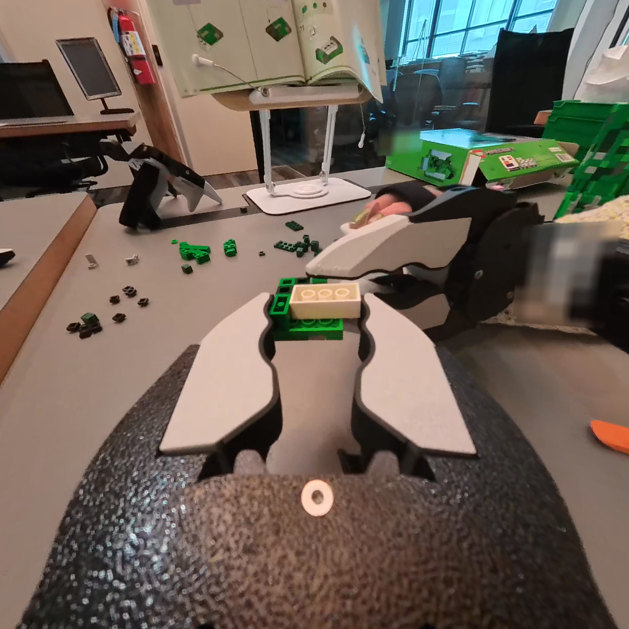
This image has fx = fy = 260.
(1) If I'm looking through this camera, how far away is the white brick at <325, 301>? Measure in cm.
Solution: 11.8 cm
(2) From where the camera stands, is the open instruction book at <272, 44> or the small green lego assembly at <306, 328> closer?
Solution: The small green lego assembly
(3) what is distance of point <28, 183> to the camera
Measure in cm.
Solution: 162.1 cm
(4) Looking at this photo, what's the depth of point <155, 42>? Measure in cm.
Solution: 246.4 cm
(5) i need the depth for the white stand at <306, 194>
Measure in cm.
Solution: 52.3 cm
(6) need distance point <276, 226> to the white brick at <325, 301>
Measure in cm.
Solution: 34.7 cm
